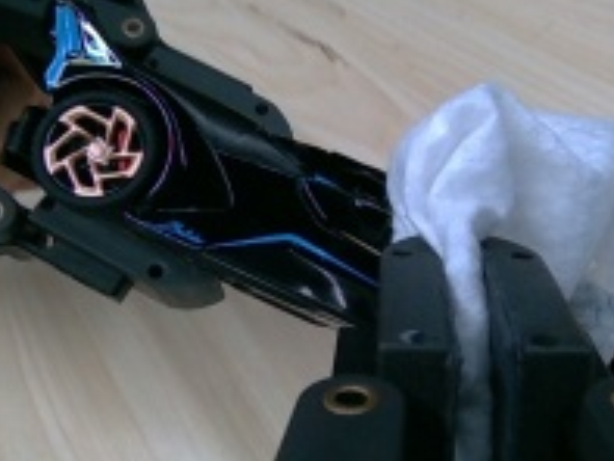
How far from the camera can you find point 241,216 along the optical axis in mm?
137

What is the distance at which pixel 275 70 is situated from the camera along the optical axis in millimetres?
338

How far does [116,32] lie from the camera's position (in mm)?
164

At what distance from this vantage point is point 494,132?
0.095 metres

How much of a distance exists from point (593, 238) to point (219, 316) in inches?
6.45

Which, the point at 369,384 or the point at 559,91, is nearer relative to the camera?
the point at 369,384

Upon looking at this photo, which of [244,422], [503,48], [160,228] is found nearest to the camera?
[160,228]

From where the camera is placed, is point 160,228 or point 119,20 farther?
point 119,20

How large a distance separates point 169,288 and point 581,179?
0.282 feet

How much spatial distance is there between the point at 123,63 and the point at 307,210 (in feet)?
0.157

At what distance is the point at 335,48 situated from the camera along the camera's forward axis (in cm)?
33.2

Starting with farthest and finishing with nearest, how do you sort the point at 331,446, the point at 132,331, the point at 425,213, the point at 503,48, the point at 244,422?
the point at 503,48, the point at 132,331, the point at 244,422, the point at 425,213, the point at 331,446

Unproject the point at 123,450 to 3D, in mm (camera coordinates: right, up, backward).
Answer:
(-58, -71, -226)

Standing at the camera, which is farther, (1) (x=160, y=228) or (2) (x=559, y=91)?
(2) (x=559, y=91)

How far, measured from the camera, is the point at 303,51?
34.0cm

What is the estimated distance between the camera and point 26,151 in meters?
0.141

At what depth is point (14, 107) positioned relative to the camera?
0.202 metres

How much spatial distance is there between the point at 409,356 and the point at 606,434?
0.069ft

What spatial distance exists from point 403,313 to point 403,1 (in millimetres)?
290

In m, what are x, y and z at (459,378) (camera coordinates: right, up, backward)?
(0.020, -0.019, -0.084)

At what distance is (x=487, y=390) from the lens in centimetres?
8.3

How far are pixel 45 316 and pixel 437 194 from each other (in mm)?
224

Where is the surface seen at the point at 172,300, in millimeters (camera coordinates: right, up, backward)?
(-28, -15, -151)
